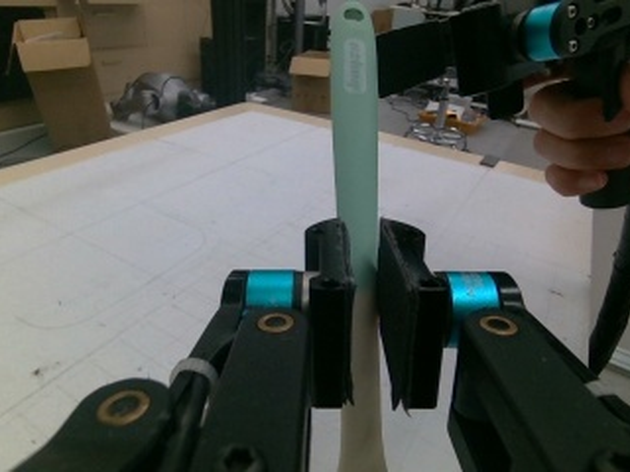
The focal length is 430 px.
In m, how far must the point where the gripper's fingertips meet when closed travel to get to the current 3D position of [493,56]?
0.118

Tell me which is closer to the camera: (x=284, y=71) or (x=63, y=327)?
(x=63, y=327)

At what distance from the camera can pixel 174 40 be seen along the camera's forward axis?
2.916 metres

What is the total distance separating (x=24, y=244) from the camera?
0.331m

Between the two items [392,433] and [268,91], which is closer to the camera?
[392,433]

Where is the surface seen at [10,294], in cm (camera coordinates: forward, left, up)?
(28.0, 20.0, -3.8)

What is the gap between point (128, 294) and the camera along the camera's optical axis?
289 mm

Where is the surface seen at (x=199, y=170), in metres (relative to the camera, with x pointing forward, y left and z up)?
(0.476, 0.128, 0.073)

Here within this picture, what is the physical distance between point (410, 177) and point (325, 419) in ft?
1.111

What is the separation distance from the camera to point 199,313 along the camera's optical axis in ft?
0.909

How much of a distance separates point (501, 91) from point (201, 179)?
1.076 feet

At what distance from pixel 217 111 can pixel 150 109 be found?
1955mm

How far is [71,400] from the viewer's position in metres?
0.216

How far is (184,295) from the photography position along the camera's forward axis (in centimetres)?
29.0

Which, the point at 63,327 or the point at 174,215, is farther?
the point at 174,215

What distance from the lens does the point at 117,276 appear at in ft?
1.000

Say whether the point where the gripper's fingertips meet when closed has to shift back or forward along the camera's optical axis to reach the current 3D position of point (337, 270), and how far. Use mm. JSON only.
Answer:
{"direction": "back", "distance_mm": 35}

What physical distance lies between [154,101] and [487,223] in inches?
93.39

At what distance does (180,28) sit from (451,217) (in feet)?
10.051

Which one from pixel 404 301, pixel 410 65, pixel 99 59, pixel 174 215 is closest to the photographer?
pixel 404 301

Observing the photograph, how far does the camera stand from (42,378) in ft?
0.740

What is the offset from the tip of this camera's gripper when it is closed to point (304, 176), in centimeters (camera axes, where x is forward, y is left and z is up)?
(36.7, 2.3, 7.5)

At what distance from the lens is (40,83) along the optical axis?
1930 millimetres

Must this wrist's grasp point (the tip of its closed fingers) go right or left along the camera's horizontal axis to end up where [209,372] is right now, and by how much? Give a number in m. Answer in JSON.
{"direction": "left", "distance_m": 0.027}

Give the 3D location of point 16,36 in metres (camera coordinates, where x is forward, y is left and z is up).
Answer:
(2.071, 1.446, 0.970)

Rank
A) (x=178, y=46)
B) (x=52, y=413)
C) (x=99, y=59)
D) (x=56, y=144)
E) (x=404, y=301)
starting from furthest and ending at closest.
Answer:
(x=178, y=46)
(x=99, y=59)
(x=56, y=144)
(x=52, y=413)
(x=404, y=301)

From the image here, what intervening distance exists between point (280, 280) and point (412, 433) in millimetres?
169
